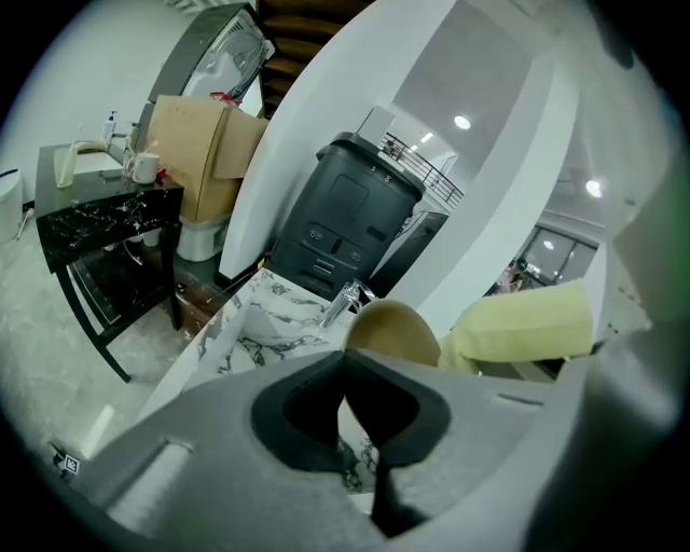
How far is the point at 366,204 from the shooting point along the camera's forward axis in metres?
0.717

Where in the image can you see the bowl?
(390,331)

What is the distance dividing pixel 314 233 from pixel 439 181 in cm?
633.6

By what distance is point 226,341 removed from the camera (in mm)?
286

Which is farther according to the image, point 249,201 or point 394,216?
point 394,216

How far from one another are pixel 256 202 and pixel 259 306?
52.8cm

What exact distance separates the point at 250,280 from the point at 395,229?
0.706 metres

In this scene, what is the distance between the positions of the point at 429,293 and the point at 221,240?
131.4 centimetres

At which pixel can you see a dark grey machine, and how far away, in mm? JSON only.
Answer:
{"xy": [339, 217], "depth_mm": 741}

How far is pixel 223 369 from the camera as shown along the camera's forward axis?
11.78 inches

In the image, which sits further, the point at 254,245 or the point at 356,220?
the point at 254,245

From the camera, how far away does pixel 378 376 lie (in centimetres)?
7.4

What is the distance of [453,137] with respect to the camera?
11.609 feet

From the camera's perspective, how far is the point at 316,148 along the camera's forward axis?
0.869m

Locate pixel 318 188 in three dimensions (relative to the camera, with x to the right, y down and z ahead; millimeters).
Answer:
(-121, -390, 694)

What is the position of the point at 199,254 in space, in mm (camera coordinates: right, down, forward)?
(-939, -116, 847)

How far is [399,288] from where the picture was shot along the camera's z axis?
2.427 feet

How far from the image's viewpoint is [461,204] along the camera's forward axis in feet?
1.902

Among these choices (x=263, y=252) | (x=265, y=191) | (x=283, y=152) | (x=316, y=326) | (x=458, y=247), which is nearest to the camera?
(x=316, y=326)
